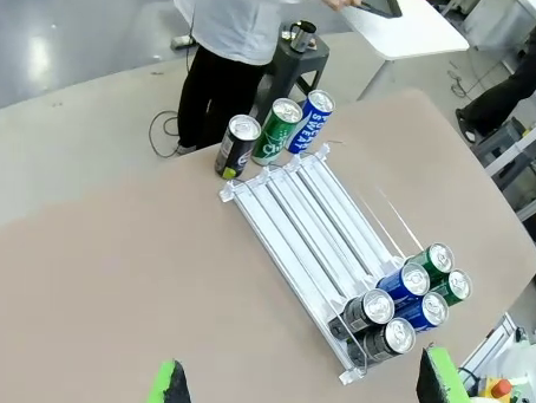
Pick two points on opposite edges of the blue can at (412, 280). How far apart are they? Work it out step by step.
True span ≈ 6.8 cm
Edge pixels: (390, 295), (427, 271)
Span in the image = √((427 - 390)² + (295 - 271)²) = 44 px
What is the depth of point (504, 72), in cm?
348.3
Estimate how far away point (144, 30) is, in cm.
204.9
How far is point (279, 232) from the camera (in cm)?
72.4
